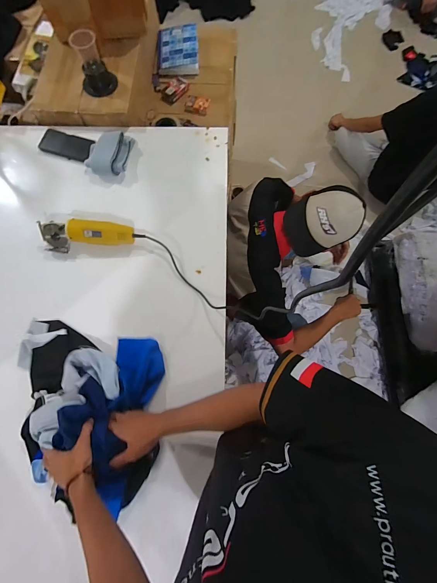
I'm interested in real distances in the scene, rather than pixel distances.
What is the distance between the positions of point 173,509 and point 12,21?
5.549ft

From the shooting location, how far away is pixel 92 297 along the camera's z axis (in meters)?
0.75

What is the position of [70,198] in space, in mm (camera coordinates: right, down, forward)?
(-426, -268, 778)

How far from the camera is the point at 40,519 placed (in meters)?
0.60

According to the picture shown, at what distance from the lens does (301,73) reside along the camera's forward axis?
6.598ft

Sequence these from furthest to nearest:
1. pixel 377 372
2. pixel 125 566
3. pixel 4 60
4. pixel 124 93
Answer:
pixel 377 372 > pixel 4 60 > pixel 124 93 > pixel 125 566

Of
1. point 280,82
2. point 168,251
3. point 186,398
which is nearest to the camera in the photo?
point 186,398

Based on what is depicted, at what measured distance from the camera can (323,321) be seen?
0.99 m

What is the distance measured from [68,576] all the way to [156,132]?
113.7 centimetres

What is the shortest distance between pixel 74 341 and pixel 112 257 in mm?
242

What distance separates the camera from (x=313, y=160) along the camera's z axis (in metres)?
1.80

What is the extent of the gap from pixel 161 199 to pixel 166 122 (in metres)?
0.32

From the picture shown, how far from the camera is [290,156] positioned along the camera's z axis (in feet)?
6.10

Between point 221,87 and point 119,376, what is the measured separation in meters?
1.06

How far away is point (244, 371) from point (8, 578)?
3.263 feet

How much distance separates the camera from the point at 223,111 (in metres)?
0.98

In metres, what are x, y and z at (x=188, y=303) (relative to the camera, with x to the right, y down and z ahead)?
(-0.079, 0.032, 0.719)

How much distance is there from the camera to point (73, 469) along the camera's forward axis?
0.52 metres

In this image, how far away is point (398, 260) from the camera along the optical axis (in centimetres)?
140.6

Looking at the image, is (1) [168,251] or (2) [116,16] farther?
(2) [116,16]

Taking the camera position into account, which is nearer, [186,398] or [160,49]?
[186,398]

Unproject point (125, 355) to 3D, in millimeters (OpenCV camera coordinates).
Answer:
(-227, 155, 660)

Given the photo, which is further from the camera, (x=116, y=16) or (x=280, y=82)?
(x=280, y=82)
